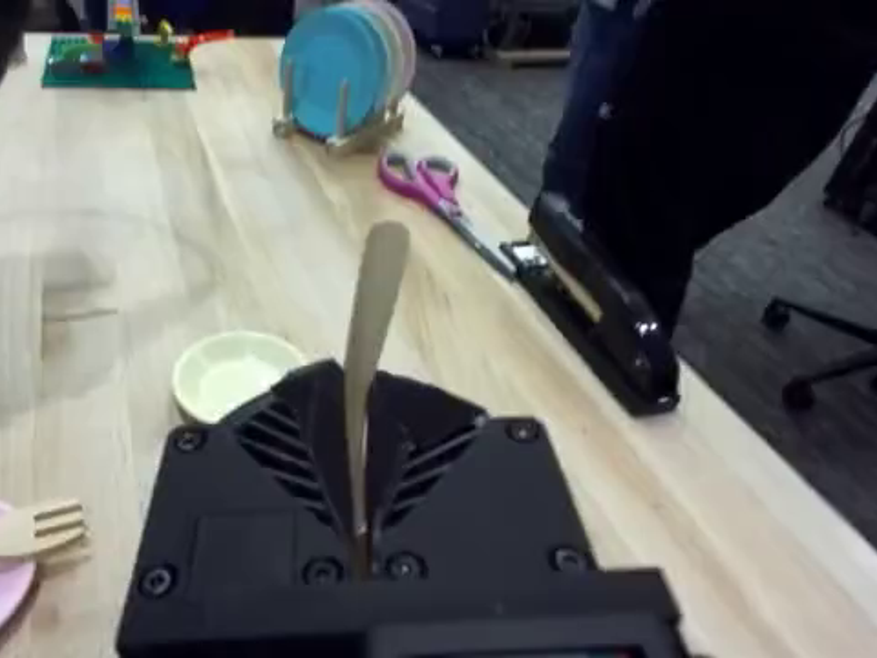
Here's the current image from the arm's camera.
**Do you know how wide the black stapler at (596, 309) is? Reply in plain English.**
Probably around 2.2 inches.

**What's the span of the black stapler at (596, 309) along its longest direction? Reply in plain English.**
Probably 6.4 inches.

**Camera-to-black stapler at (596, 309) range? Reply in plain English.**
The depth is 17.4 inches.

